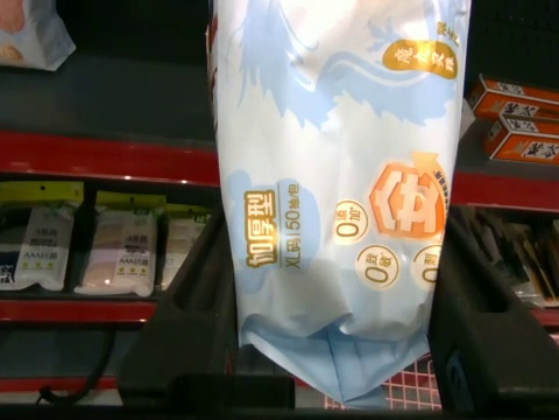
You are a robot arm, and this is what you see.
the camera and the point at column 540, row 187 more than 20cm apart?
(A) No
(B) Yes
B
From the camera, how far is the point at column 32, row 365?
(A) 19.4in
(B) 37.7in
B
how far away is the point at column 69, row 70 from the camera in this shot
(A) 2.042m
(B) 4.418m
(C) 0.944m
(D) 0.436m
D
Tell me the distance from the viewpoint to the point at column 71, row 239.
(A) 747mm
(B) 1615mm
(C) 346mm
A
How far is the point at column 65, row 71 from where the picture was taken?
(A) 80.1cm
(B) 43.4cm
B
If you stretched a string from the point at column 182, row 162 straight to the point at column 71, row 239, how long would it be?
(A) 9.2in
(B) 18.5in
B
